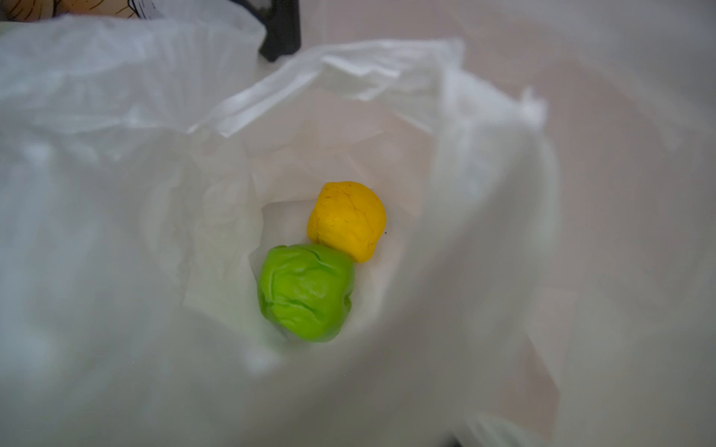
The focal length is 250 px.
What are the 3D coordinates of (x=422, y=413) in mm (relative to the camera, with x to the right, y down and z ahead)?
(19, 45, 68)

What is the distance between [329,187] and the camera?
0.706 feet

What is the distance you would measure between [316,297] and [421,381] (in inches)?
4.15

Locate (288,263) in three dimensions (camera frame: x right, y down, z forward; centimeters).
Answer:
(-4.5, 1.8, 17.8)

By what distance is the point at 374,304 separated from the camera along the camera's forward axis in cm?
24.0

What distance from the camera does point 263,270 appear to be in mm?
182

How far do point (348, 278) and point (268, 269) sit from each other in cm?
5.8

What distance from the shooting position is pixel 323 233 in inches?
8.18

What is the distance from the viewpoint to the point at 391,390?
157 mm

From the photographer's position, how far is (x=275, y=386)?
183 millimetres

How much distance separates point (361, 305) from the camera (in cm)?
23.7

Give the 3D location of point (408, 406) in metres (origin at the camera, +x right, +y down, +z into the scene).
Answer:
(0.017, 0.047, 0.075)

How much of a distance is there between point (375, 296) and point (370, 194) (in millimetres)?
92

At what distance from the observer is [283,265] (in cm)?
17.8

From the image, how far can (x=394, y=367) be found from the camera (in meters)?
0.157
